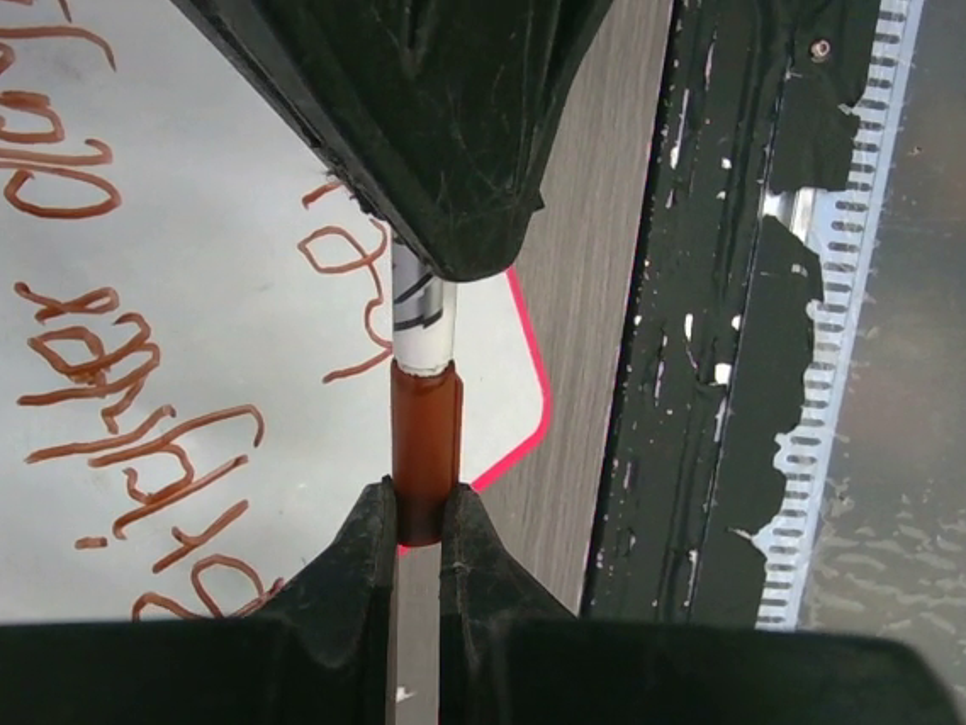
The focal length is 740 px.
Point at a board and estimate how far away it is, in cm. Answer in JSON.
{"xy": [80, 260], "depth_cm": 21.5}
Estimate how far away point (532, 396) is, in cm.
38.0
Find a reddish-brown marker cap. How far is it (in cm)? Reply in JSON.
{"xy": [425, 396], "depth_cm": 12.0}
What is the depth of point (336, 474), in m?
0.28
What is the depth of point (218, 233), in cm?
25.0
